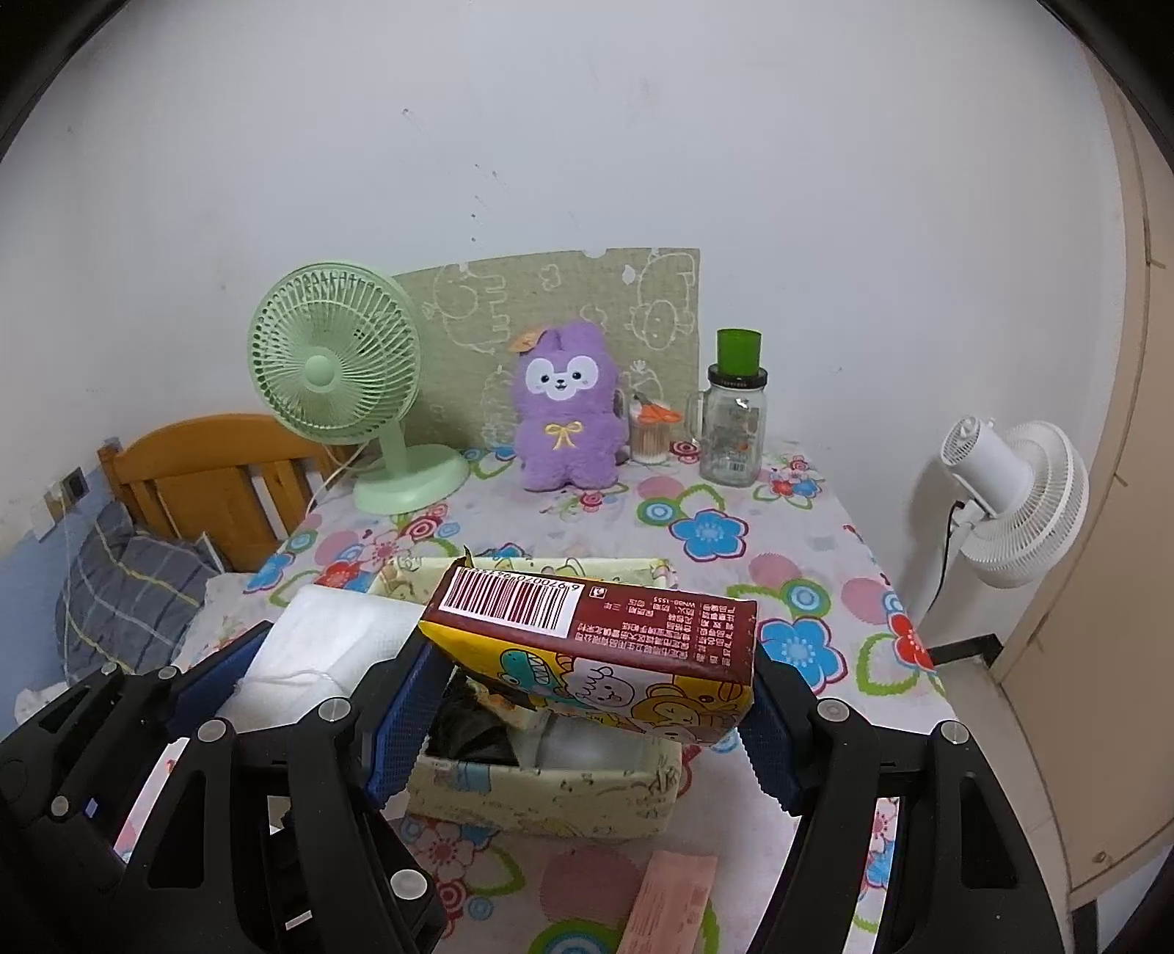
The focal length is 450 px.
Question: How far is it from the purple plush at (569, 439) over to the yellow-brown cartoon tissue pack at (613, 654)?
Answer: 461 millimetres.

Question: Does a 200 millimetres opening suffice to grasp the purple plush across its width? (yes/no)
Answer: Yes.

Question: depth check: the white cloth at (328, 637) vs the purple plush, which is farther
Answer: The purple plush.

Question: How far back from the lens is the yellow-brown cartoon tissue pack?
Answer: 84 millimetres.

